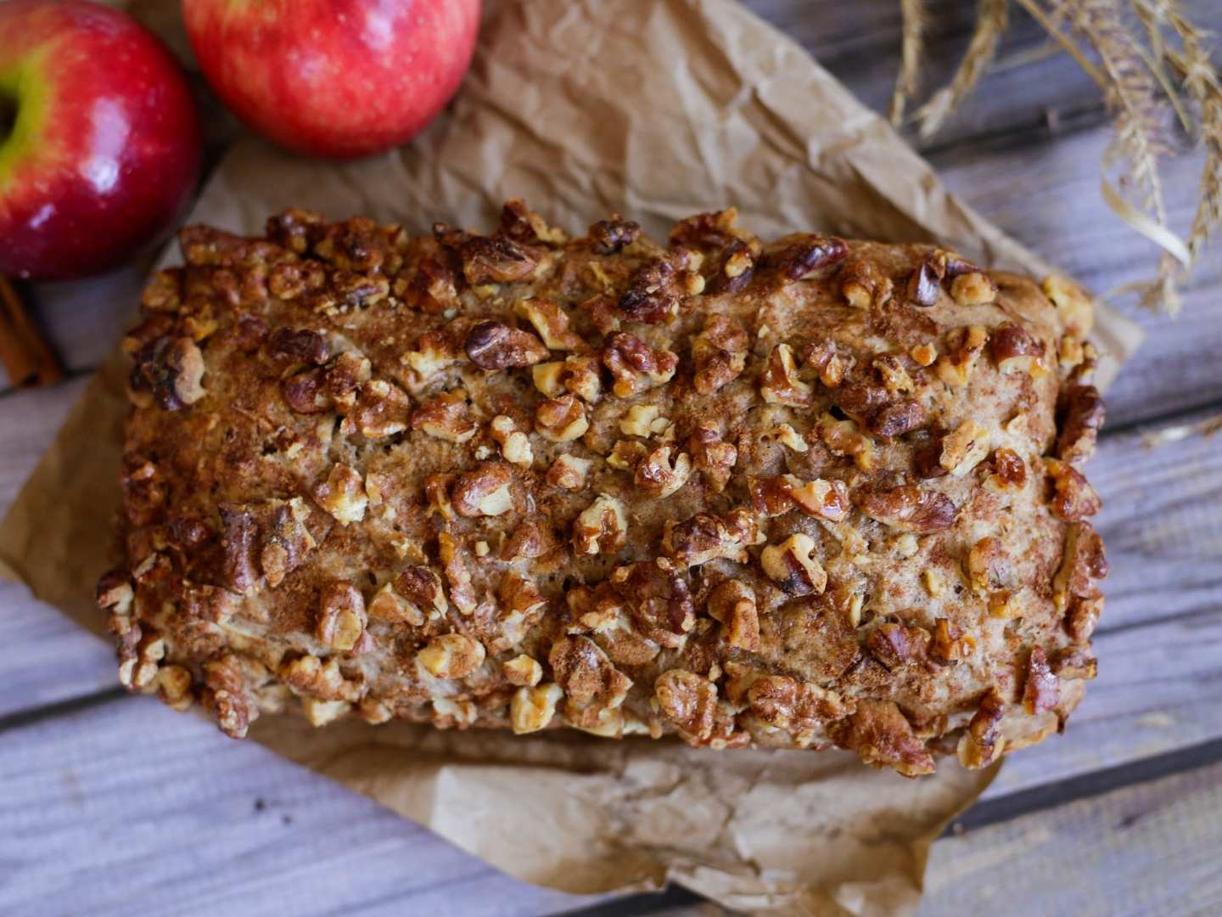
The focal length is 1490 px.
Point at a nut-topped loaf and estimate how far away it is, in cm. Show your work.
Location: (613, 486)
Edge pixels: (128, 464), (1096, 509)
Apparent size = √((1096 − 128)² + (509 − 464)²) = 969 px
Actual size ≈ 22.7 cm
Depth = focal length × actual size / apparent size = 1490 × 22.7 / 969 = 34.9 cm
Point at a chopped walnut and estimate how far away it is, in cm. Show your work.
Location: (907, 508)
Edge pixels: (853, 499), (955, 514)
Apparent size = √((955 − 853)² + (514 − 499)²) = 103 px
Actual size ≈ 2.4 cm
Depth = focal length × actual size / apparent size = 1490 × 2.4 / 103 = 34.7 cm
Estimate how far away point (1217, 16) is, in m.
0.43
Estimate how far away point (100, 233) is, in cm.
39.0
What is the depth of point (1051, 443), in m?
0.36
